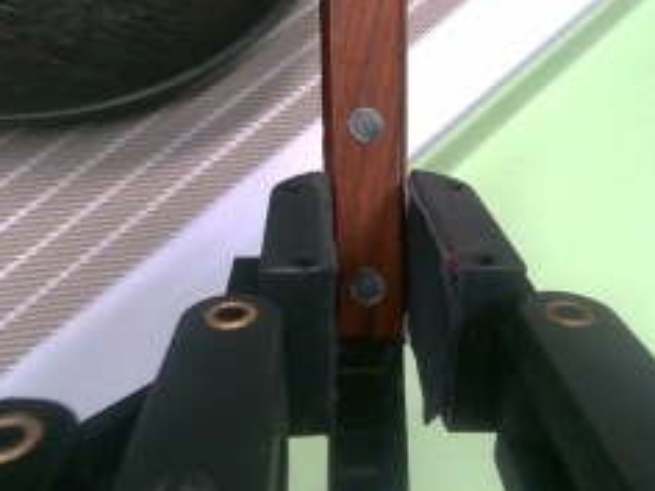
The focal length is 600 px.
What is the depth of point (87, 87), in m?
0.185
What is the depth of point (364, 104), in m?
0.102
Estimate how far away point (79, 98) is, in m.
0.181
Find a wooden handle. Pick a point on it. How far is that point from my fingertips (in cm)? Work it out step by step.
Where the fingertips would meet: at (363, 237), depth ≈ 10.8 cm
Wooden handle: at (353, 81), depth ≈ 10.1 cm
Ahead = object depth - fingertip depth = 10.1 - 10.8 = -0.7 cm
Right of the fingertips ≈ -0.2 cm
Down from the fingertips ≈ -2.6 cm
Total distance = √(ahead² + right² + down²) = √((-0.7)² + (-0.2)² + (-2.6)²) = 2.7 cm
